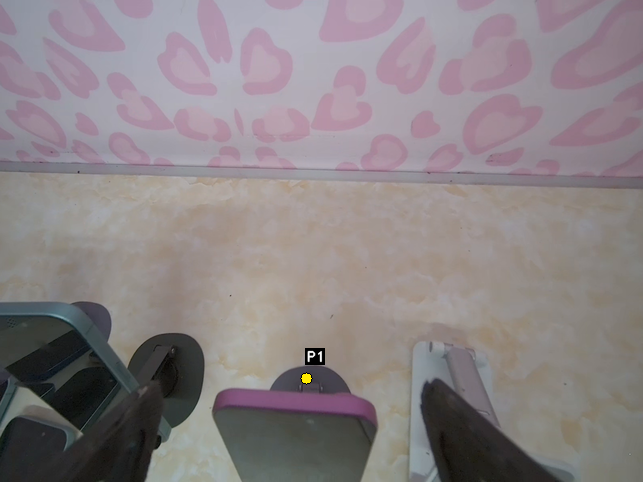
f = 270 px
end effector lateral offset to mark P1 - 2 cm right
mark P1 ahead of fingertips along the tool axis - 11 cm
